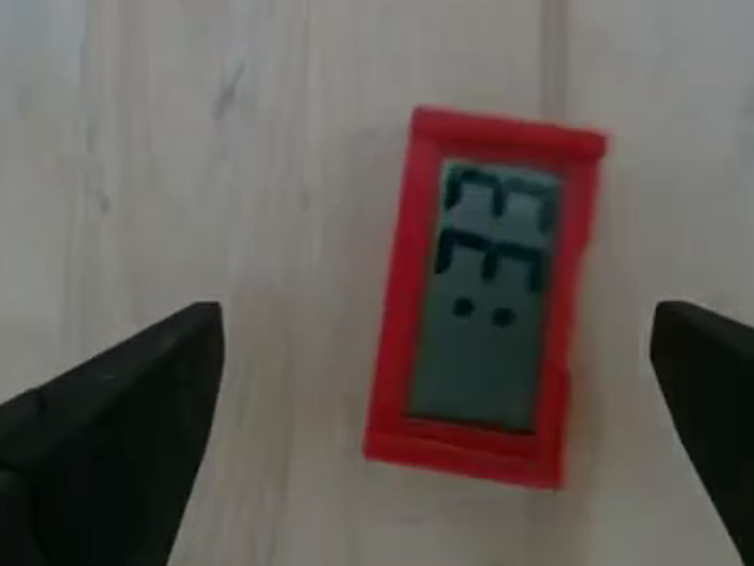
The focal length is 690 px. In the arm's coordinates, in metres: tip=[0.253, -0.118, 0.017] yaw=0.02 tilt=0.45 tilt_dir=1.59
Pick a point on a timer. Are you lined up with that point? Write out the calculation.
Timer: at (488, 297)
Where the gripper would land: (430, 320)
Offset right in the image ≈ 0.010 m
Offset up in the image ≈ 0.004 m
Image right, in the arm's axes = (cos(yaw), sin(yaw)) = (cos(0.02), sin(0.02)) = (1.000, 0.020)
Image up, in the arm's axes = (-sin(yaw), cos(yaw)) = (-0.020, 1.000)
Move = offset right * image right + offset up * image up = 0.010 * (1.000, 0.020) + 0.004 * (-0.020, 1.000) = (0.010, 0.004) m
Target = tip + move = (0.253, -0.118) + (0.010, 0.004) = (0.263, -0.114) m
Distance to move = sqrt(0.010^2 + 0.004^2) = 0.011 m
Lined up (within 0.02 m)? 0.011 < 0.02, so yes
